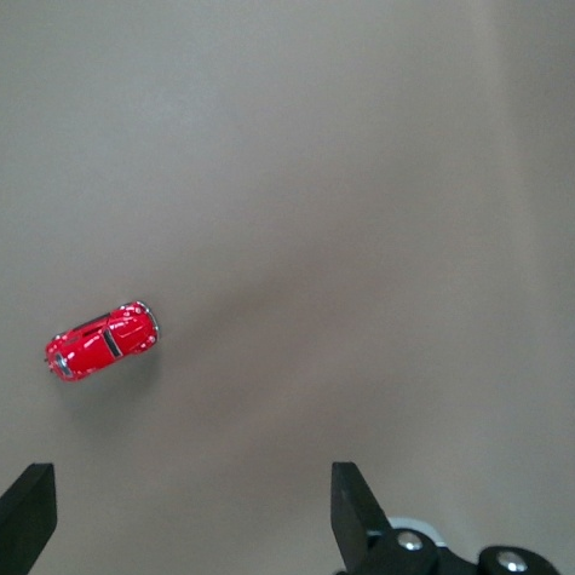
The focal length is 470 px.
(1) Tell me whether the red beetle toy sits left of the fingers.
Solution: yep
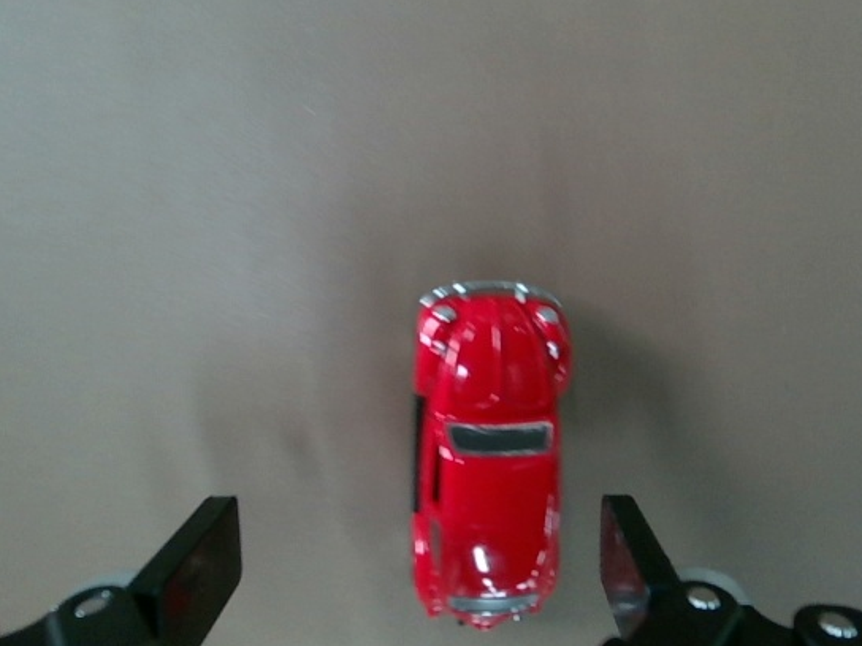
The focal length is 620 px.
(2) Tell me whether the toy near column 492, row 377 sits left of the fingers.
Solution: nope
